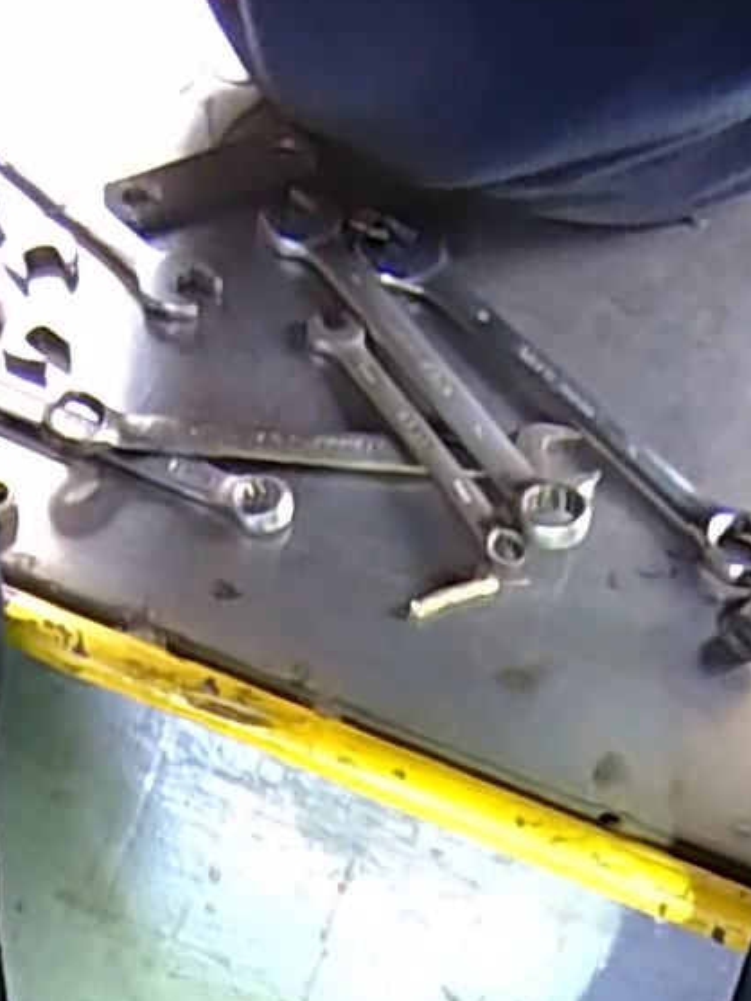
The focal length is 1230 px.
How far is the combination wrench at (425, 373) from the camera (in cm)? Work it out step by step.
Opposite edges: (268, 205), (584, 538)
Physical size across the line of sight ≈ 15.0 cm
Apparent size = sqrt((584 - 268)^2 + (538 - 205)^2) = 459 px
Depth = focal length * physical size / apparent size = 1230 * 15.0 / 459 = 40.2 cm
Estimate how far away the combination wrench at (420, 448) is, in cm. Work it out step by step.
Opposite edges: (316, 315), (521, 566)
Physical size across the line of sight ≈ 10.2 cm
Apparent size = sqrt((521 - 316)^2 + (566 - 315)^2) = 324 px
Depth = focal length * physical size / apparent size = 1230 * 10.2 / 324 = 38.7 cm
